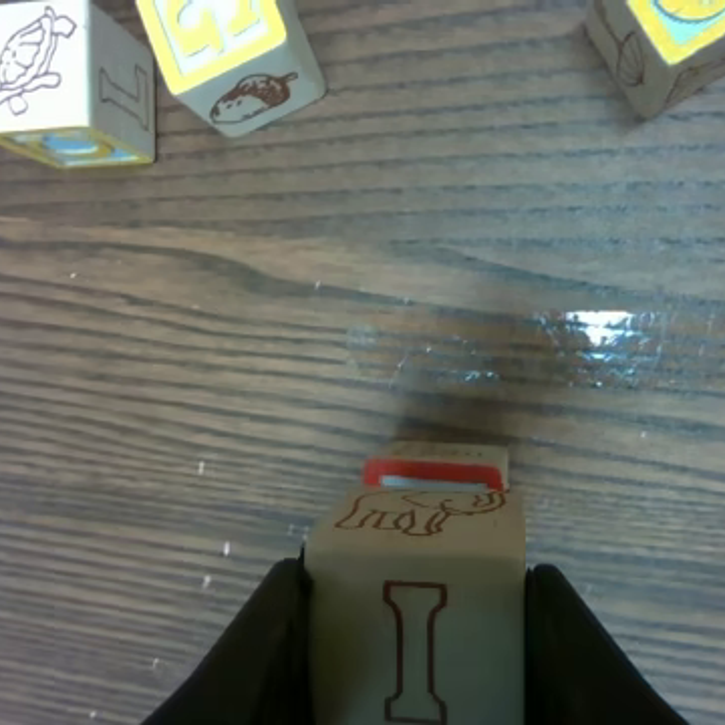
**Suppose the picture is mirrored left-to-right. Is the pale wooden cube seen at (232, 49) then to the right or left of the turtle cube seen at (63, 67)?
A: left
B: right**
A

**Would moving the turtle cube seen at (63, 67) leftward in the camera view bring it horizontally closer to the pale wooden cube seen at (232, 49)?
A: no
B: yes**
A

